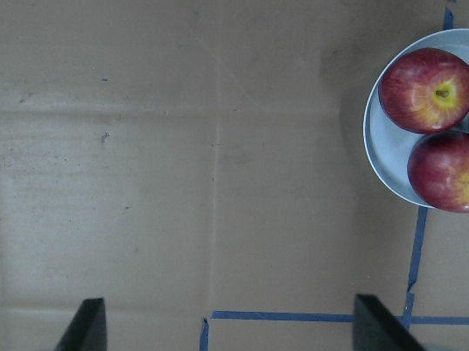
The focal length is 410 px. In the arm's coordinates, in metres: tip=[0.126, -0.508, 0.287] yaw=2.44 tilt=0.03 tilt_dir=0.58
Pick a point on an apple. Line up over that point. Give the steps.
Apple: pixel (427, 87)
Where the gripper would land: (212, 178)
Offset right in the image: about 0.189 m
Offset up in the image: about 0.091 m
Image right, in the arm's axes = (cos(yaw), sin(yaw)) = (cos(2.44), sin(2.44)) = (-0.764, 0.645)
Image up, in the arm's axes = (-sin(yaw), cos(yaw)) = (-0.645, -0.764)
Move = offset right * image right + offset up * image up = 0.189 * (-0.764, 0.645) + 0.091 * (-0.645, -0.764) = (-0.203, 0.052) m
Goal = tip + move = (0.126, -0.508) + (-0.203, 0.052) = (-0.077, -0.456) m
Length of the move = sqrt((-0.203)^2 + 0.052^2) = 0.210 m
Lined up before moving (within 0.02 m)? 0.210 >= 0.02, so no
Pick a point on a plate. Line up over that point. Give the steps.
Plate: pixel (388, 144)
Where the gripper would land: (212, 178)
Offset right in the image: about 0.187 m
Offset up in the image: about 0.035 m
Image right, in the arm's axes = (cos(yaw), sin(yaw)) = (cos(2.44), sin(2.44)) = (-0.764, 0.645)
Image up, in the arm's axes = (-sin(yaw), cos(yaw)) = (-0.645, -0.764)
Move = offset right * image right + offset up * image up = 0.187 * (-0.764, 0.645) + 0.035 * (-0.645, -0.764) = (-0.165, 0.094) m
Goal = tip + move = (0.126, -0.508) + (-0.165, 0.094) = (-0.039, -0.414) m
Length of the move = sqrt((-0.165)^2 + 0.094^2) = 0.190 m
Lined up before moving (within 0.02 m)? 0.190 >= 0.02, so no
